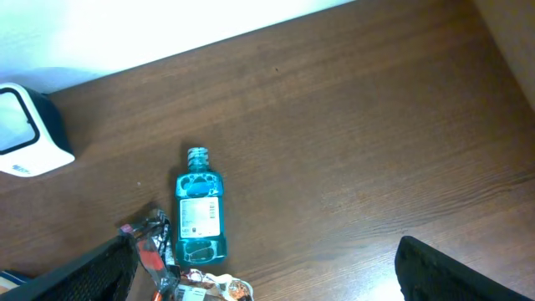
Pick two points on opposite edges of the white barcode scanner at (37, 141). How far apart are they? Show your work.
Actual span ≈ 13.4 cm
Opposite edges: (37, 92), (37, 175)
Span in the image = 175 - 92 = 83 px
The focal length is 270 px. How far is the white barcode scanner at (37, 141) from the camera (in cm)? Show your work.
Distance from the camera = focal length · actual span / span in the image = 270 · 13.4 / 83 = 43.6 cm
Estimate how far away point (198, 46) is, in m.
0.498
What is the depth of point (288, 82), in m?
0.486
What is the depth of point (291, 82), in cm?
48.6
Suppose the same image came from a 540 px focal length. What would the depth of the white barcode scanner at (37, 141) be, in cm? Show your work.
Distance from the camera = focal length · actual span / span in the image = 540 · 13.4 / 83 = 87.2 cm
